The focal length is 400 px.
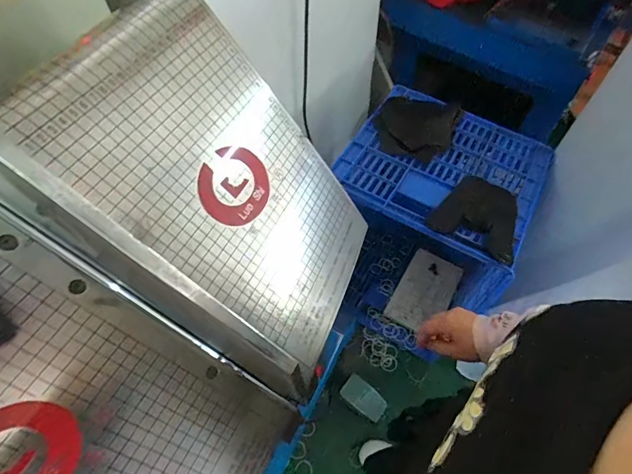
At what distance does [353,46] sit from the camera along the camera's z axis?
1.189 meters

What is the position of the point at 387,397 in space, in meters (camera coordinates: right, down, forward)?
(0.221, 0.494, 1.216)

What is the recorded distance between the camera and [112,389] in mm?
319

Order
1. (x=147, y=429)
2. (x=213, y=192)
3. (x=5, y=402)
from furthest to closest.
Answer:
(x=213, y=192), (x=147, y=429), (x=5, y=402)

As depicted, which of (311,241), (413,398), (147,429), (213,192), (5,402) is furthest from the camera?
(413,398)

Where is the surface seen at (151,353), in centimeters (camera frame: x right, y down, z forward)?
(-13.1, 9.4, 33.8)

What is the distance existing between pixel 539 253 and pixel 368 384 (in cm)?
62.1

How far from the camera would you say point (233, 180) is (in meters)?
0.399

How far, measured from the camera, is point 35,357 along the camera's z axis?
0.960ft

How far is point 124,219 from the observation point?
0.335 m

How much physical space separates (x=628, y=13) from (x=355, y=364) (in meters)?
1.253

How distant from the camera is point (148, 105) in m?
0.353

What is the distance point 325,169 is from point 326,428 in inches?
37.01

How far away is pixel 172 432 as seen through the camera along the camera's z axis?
34.3 cm

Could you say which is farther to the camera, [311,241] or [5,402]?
[311,241]

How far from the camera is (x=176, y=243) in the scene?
359 millimetres

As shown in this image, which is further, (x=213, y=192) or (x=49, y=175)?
(x=213, y=192)

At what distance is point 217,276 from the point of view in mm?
380

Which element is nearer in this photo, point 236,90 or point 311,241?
point 236,90

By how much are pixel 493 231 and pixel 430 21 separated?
72.7 cm

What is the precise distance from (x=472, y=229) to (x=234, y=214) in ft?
1.964

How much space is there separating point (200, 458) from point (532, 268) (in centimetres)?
91.2

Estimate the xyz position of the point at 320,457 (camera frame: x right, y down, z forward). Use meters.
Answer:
(0.015, 0.626, 1.141)
